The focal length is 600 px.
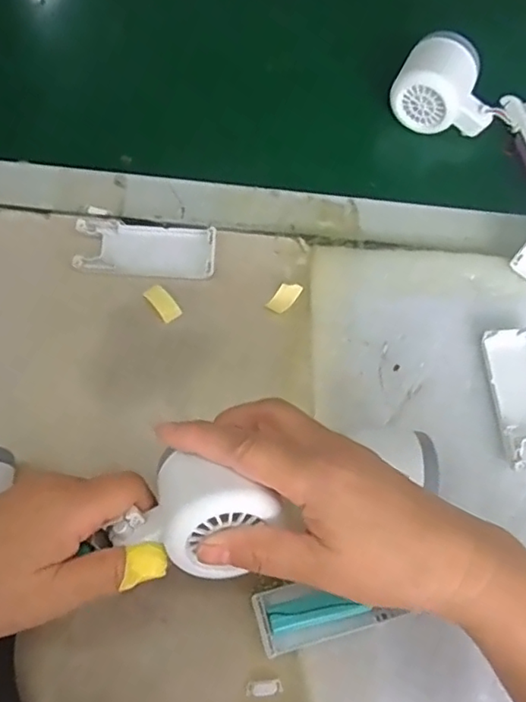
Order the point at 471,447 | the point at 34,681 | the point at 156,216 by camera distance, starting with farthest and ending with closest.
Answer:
1. the point at 156,216
2. the point at 471,447
3. the point at 34,681

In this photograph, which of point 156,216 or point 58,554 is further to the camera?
point 156,216

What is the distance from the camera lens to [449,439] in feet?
1.42

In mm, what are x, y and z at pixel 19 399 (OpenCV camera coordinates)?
(-173, 35, 423)

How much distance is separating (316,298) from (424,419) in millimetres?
122

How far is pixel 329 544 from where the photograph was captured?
249 millimetres

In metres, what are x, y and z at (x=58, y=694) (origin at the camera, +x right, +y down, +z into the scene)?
(-0.128, 0.214, 0.357)

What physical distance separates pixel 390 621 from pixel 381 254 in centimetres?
26.9

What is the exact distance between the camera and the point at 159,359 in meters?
0.44

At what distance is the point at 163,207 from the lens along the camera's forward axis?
48.7cm

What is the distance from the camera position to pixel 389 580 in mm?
244

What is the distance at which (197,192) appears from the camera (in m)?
0.49

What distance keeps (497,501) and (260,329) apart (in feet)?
0.69

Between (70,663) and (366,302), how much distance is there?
32.5 cm

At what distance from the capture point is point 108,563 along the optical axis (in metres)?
0.27

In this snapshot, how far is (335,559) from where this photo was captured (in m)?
0.25

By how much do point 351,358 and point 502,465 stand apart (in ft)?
0.43

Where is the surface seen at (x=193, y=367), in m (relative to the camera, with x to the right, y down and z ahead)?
(-0.051, 0.012, 0.442)

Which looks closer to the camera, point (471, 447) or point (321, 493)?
point (321, 493)

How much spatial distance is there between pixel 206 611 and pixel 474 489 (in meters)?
0.20

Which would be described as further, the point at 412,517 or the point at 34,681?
the point at 34,681

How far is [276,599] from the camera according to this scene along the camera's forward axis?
371mm

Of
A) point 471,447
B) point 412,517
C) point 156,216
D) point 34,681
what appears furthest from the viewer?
point 156,216
